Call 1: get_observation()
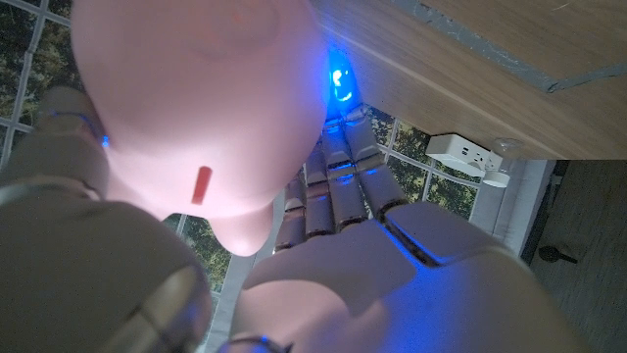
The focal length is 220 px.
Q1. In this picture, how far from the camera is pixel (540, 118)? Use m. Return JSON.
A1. {"value_m": 0.314}

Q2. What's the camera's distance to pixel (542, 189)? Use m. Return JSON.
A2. {"value_m": 0.509}

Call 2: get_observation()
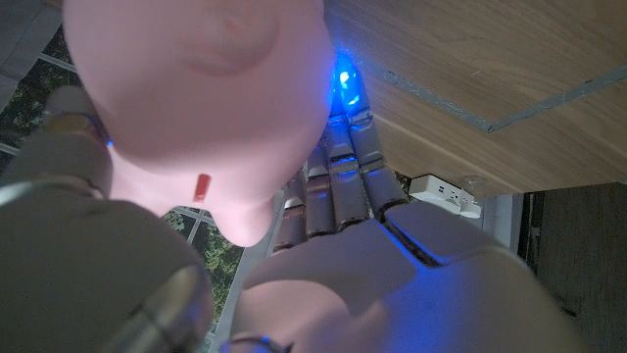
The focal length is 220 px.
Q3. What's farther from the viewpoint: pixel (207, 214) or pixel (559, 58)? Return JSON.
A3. {"value": "pixel (207, 214)"}

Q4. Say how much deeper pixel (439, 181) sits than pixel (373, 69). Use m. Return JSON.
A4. {"value_m": 0.216}

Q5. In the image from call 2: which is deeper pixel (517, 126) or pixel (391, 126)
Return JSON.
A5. {"value": "pixel (391, 126)"}

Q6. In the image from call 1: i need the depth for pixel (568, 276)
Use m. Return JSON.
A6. {"value_m": 1.146}

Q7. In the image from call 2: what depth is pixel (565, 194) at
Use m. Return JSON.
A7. {"value_m": 1.356}

